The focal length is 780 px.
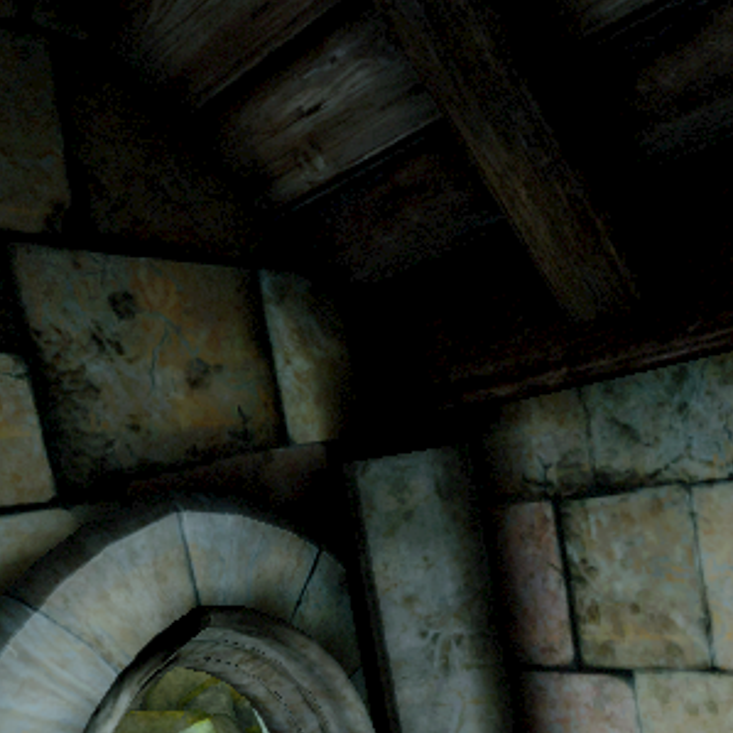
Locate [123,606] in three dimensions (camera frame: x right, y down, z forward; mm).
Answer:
(-493, 503, 1614)

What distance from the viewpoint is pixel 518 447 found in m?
1.97

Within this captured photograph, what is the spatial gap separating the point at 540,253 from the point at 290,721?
1.33m

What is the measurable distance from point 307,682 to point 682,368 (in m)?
1.20

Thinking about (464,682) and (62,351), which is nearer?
(62,351)

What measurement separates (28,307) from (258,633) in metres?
0.84

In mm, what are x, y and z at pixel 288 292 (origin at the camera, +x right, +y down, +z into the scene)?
(-194, -169, 2199)

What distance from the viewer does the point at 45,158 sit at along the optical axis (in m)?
1.83

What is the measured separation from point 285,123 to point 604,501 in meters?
1.12

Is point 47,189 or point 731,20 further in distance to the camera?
point 47,189

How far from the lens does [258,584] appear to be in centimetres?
184

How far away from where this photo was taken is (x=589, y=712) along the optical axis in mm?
1806

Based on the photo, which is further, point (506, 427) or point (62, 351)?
point (506, 427)

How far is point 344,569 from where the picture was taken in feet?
6.67

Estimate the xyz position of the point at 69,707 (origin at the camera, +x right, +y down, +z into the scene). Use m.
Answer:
(-0.57, 0.66, 1.49)

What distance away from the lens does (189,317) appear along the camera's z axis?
1.97 metres

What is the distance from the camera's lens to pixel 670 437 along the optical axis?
168cm

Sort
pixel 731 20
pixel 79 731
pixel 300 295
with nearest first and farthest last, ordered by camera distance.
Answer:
pixel 731 20
pixel 79 731
pixel 300 295

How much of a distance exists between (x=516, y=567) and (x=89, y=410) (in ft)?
3.53

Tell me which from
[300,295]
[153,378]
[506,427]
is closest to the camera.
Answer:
[153,378]

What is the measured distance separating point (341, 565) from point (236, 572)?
33 cm

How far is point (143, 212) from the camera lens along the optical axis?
6.42 feet

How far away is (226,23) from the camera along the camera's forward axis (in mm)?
1810
